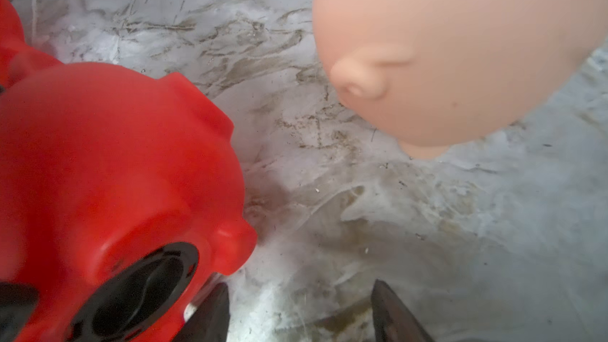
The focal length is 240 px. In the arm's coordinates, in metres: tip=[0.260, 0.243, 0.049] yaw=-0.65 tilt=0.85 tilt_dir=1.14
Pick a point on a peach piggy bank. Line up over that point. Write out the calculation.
Peach piggy bank: at (453, 30)
Where the gripper would land: (317, 285)
Offset right in the picture ≈ 0.051 m
Offset up in the picture ≈ 0.064 m
Picture right, in the arm's axes = (cos(yaw), sin(yaw)) = (cos(-0.65), sin(-0.65)) = (0.796, -0.605)
Picture up, in the arm's axes = (-sin(yaw), cos(yaw)) = (0.605, 0.796)
Move = offset right × picture right + offset up × picture up = 0.051 × (0.796, -0.605) + 0.064 × (0.605, 0.796) = (0.079, 0.020) m
Target = tip + move = (0.260, 0.243) + (0.079, 0.020) = (0.339, 0.263) m
Length of the move = √(0.079² + 0.020²) = 0.081 m
Lined up before the move (within 0.02 m)? 0.081 ≥ 0.02, so no
